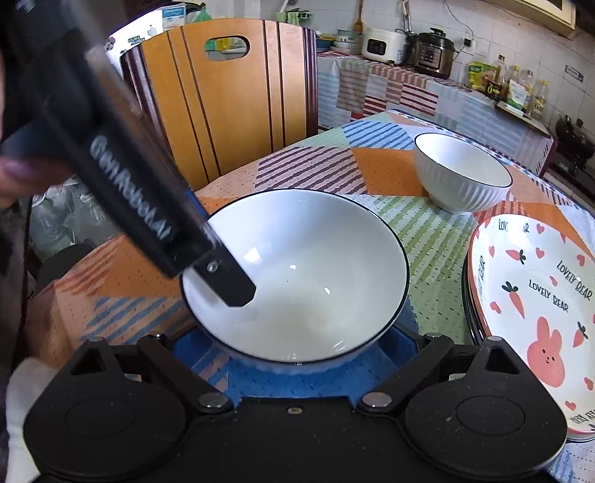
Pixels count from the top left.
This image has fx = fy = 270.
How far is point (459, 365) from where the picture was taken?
7.9 cm
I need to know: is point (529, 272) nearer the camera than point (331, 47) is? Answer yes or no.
Yes
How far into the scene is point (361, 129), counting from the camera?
42.8 cm
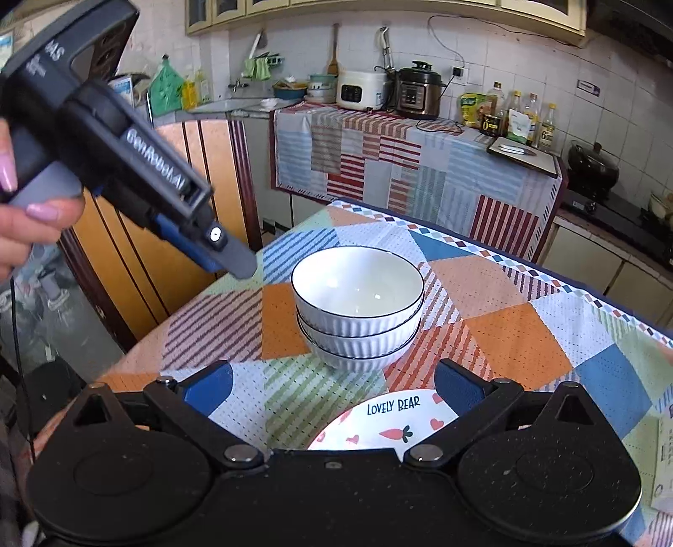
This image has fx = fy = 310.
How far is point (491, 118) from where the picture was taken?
109.7 cm
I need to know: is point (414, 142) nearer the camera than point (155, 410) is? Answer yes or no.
No
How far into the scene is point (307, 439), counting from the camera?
26.8 cm
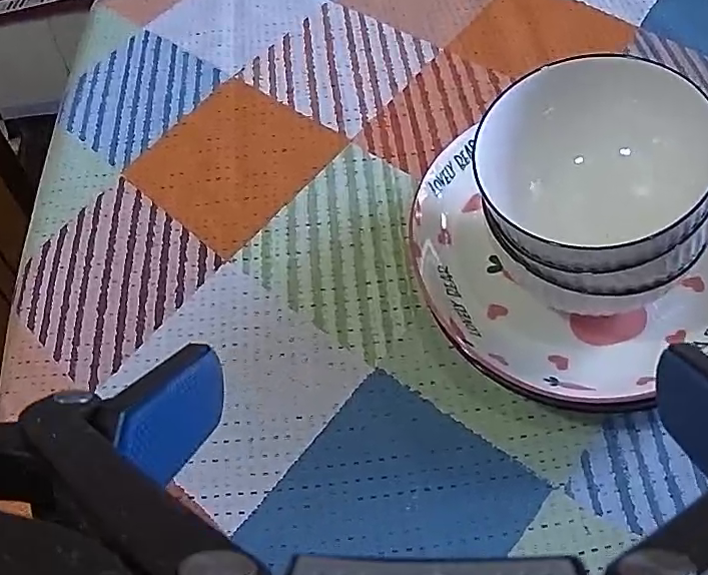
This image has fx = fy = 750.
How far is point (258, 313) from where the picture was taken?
44.4 cm
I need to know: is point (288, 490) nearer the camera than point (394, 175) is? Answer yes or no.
Yes
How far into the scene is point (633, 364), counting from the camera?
36.3 cm
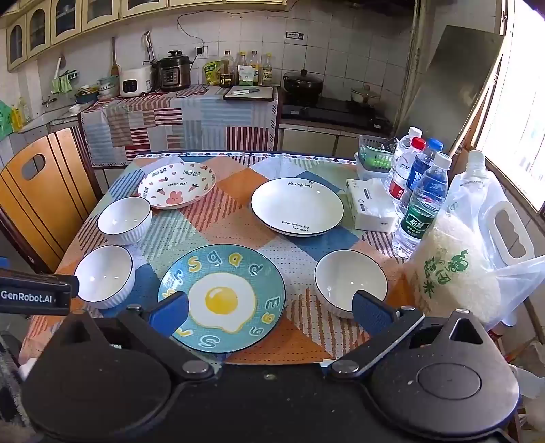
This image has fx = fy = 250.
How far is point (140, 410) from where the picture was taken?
3.8 cm
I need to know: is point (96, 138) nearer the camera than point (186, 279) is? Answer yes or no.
No
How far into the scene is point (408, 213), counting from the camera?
43.0 cm
